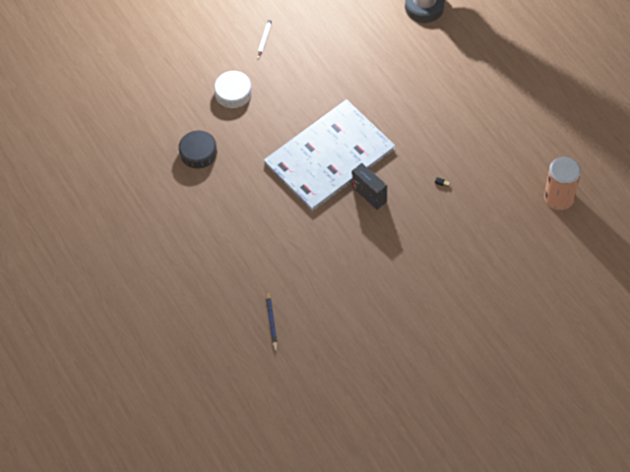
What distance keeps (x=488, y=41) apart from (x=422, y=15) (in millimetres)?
167

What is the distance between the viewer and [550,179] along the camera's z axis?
10.338 ft

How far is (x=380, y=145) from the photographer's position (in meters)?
3.312

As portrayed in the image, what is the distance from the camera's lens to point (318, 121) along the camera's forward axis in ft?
10.990

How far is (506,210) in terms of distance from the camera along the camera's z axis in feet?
10.614

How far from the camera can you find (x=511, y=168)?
10.787 feet

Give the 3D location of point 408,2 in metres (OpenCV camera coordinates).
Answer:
(0.219, -0.551, 3.482)

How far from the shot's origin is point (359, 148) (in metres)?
3.309

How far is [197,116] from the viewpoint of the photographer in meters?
3.387

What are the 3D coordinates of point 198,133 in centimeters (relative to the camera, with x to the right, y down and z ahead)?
(-26.2, -23.1, 332.2)

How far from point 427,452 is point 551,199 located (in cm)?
63.5

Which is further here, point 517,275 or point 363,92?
point 363,92

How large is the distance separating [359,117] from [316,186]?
8.10 inches

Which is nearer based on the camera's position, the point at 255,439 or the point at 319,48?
the point at 255,439

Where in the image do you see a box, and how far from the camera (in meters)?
(369, 186), 3.194 meters

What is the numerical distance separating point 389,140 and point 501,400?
2.181 ft

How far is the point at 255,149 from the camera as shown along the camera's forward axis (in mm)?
3336

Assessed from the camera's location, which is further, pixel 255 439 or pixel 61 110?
pixel 61 110
